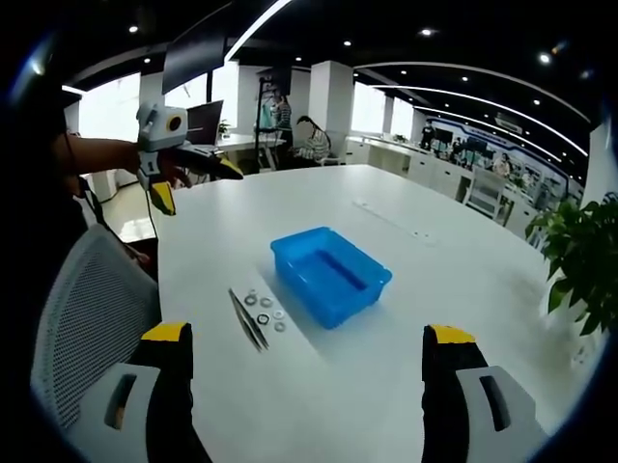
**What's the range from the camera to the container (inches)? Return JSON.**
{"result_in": 13.7}

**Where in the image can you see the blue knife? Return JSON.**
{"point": null}

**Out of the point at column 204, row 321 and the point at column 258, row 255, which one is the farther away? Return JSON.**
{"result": "point at column 258, row 255"}

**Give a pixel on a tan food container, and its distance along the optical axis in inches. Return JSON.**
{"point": null, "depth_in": null}

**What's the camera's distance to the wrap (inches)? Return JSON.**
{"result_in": null}

